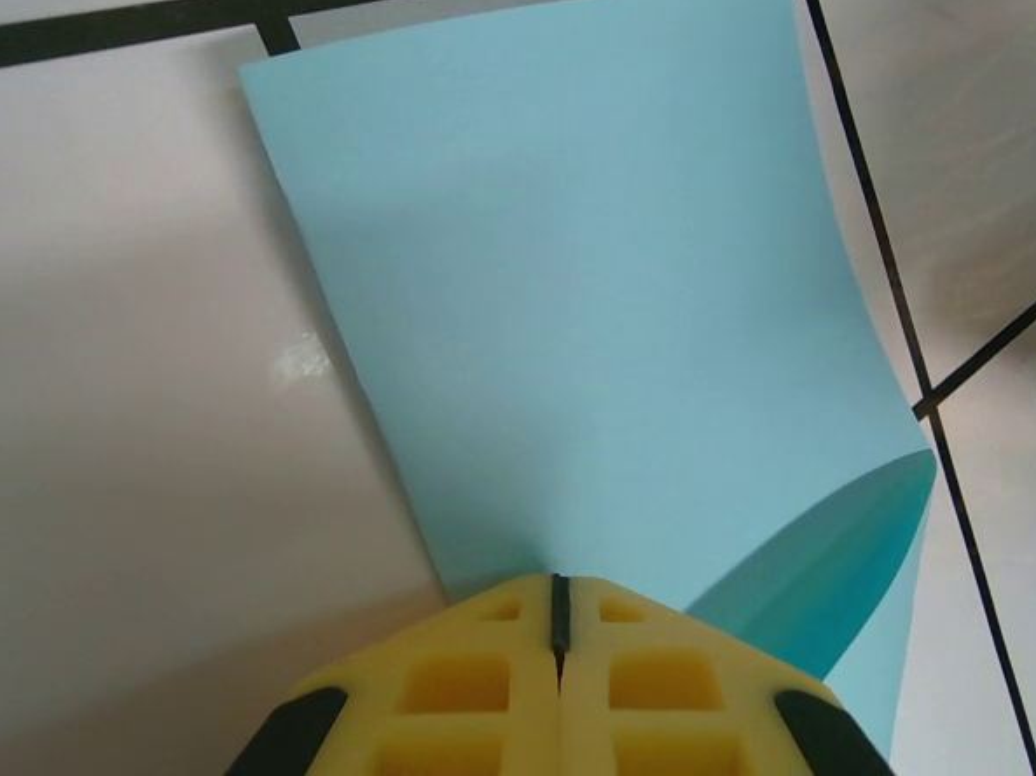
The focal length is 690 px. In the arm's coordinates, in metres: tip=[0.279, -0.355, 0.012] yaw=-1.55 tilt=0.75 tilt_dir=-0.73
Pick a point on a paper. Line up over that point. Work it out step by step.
Paper: pixel (563, 208)
Going straight down, the gripper lands at: (543, 604)
Error right in the picture ≈ 0.003 m
Error up in the picture ≈ 0.057 m
Picture right, in the arm's axes = (cos(yaw), sin(yaw)) = (cos(-1.55), sin(-1.55)) = (0.021, -1.000)
Picture up, in the arm's axes = (-sin(yaw), cos(yaw)) = (1.000, 0.021)
Move = error right * picture right + error up * picture up = 0.003 * (0.021, -1.000) + 0.057 * (1.000, 0.021) = (0.057, -0.002) m
Target = tip + move = (0.279, -0.355) + (0.057, -0.002) = (0.336, -0.357) m
Distance to move = sqrt(0.057^2 + (-0.002)^2) = 0.057 m
Lined up before the move (within 0.02 m)? 0.057 >= 0.02, so no
